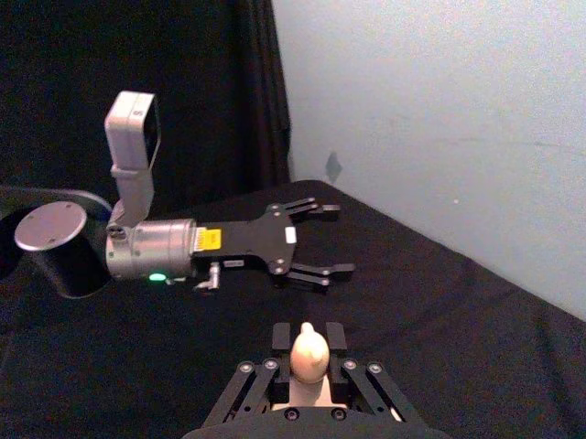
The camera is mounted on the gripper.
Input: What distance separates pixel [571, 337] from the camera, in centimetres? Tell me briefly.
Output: The camera is separated from pixel [571, 337] by 36.5 cm.
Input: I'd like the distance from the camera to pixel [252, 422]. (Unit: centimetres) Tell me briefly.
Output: Pixel [252, 422] lies at roughly 9.5 cm from the camera.
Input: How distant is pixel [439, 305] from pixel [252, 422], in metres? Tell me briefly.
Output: The straight-line distance between pixel [252, 422] and pixel [439, 305] is 0.388 m.
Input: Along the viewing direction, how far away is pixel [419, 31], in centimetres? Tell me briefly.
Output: From the lens, pixel [419, 31] is about 49.0 cm away.
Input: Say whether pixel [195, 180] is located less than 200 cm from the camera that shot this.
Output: yes
